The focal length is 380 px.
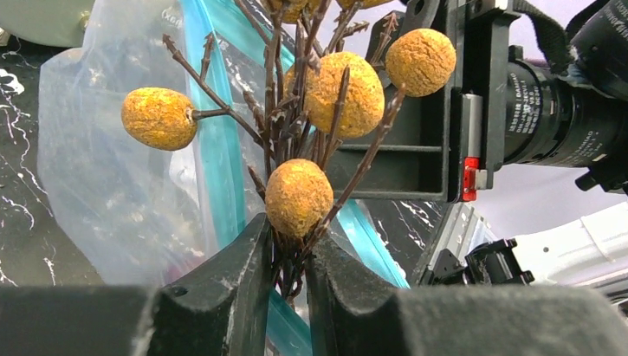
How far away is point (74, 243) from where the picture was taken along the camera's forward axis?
1.074ft

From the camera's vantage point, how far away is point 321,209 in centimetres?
10.6

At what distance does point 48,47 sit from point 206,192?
0.428 meters

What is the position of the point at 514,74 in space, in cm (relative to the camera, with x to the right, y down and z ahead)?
(10.0, -5.1, 19.1)

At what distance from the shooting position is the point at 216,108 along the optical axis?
133mm

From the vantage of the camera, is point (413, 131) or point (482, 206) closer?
point (413, 131)

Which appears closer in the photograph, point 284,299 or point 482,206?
point 284,299

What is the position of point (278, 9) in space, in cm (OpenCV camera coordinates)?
(-1.1, -5.0, 11.1)

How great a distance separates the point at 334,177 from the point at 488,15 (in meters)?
0.099

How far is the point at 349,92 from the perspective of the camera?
0.348ft

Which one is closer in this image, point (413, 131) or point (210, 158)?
point (210, 158)

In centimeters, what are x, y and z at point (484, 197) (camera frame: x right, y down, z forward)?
(35.5, 4.2, 80.0)

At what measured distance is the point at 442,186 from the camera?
17.4 cm

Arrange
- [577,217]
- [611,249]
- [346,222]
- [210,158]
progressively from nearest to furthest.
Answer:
[210,158] → [346,222] → [611,249] → [577,217]

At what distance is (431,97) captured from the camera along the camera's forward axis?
17.8 centimetres

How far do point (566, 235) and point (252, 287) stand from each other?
507mm

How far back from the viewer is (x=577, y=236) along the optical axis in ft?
1.544

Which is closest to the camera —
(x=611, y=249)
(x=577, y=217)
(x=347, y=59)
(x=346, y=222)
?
(x=347, y=59)

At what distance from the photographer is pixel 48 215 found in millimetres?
331

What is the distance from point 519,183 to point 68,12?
30.79 inches

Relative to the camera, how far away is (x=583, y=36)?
0.196 metres

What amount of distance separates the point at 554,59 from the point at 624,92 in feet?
0.122
